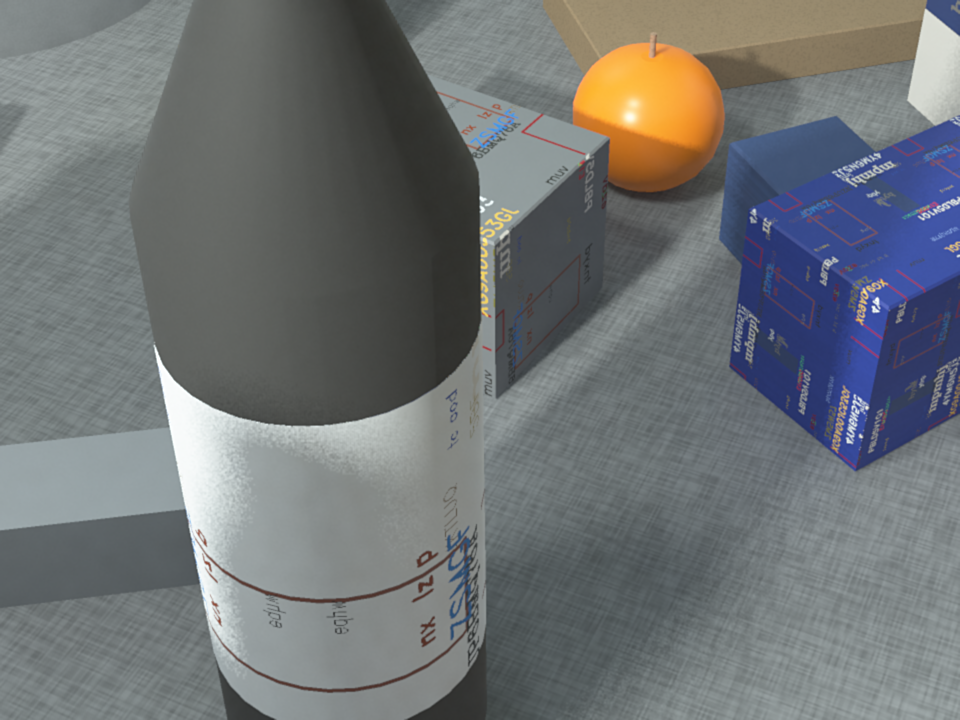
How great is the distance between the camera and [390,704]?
0.41 metres

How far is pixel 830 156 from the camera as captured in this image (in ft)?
1.95

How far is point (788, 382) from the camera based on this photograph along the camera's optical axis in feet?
1.80

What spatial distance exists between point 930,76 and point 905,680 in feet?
1.03

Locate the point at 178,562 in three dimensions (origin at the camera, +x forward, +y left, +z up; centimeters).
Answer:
(49.6, 9.4, -6.3)

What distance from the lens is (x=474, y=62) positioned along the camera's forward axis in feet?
2.43

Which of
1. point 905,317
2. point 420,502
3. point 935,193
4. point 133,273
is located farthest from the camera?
point 133,273

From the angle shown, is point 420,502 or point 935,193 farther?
point 935,193

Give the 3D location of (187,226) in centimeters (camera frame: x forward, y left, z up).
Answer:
(31.9, 5.9, 2.7)

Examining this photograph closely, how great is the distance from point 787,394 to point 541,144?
12.3 cm

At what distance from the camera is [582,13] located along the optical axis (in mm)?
730

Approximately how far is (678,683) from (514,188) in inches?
6.96

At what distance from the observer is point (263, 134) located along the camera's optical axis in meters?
0.31

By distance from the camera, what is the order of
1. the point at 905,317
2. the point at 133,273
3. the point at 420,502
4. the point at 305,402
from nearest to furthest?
1. the point at 305,402
2. the point at 420,502
3. the point at 905,317
4. the point at 133,273

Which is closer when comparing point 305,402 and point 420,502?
point 305,402

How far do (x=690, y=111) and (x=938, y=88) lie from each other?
132 millimetres

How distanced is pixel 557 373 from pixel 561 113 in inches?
6.82

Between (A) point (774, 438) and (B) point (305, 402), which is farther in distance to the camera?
(A) point (774, 438)

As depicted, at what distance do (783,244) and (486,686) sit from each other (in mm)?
176

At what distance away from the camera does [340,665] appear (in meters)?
0.40

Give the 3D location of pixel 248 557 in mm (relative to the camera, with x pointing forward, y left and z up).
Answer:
(375, 55, -47)

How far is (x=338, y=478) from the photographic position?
0.35 m

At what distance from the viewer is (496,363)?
55.6 cm
